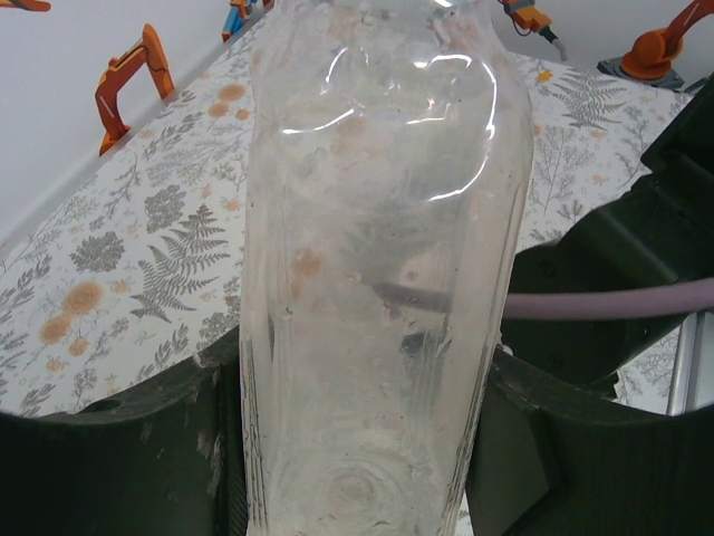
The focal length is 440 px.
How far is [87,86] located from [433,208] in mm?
661

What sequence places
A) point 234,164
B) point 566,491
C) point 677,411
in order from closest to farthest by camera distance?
1. point 566,491
2. point 677,411
3. point 234,164

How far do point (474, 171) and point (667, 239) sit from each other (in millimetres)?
120

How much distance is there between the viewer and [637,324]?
0.149m

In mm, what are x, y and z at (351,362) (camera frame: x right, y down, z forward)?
(0, 17, 81)

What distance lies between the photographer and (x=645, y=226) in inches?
6.02

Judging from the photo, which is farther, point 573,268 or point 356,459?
point 573,268

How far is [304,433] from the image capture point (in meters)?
0.089

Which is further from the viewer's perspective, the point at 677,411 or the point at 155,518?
the point at 677,411

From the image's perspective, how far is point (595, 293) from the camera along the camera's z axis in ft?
0.512

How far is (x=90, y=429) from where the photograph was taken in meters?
0.054

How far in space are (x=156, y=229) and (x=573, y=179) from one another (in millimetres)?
511

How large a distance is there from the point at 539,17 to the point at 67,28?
66.5cm

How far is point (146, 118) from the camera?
25.23 inches

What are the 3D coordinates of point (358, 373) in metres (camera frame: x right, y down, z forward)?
(0.001, 0.019, 0.082)

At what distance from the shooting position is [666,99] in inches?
23.54

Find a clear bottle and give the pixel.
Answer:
(379, 280)

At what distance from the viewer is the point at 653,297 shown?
5.34 inches
